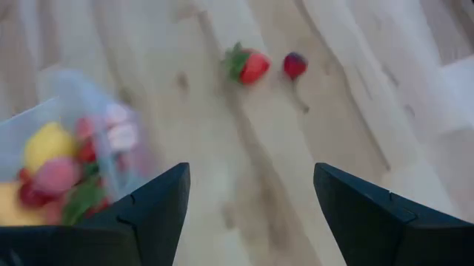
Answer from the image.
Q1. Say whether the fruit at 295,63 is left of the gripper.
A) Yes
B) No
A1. B

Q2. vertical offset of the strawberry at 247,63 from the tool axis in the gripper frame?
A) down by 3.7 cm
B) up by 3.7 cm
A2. B

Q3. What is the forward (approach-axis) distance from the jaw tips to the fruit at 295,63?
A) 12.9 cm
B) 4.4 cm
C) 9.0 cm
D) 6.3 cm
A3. A

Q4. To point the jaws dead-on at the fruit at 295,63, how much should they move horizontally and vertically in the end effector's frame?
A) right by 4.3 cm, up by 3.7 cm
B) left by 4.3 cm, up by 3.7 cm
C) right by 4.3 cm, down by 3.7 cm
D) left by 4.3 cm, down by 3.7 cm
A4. A

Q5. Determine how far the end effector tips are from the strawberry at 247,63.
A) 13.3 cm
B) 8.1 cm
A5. A

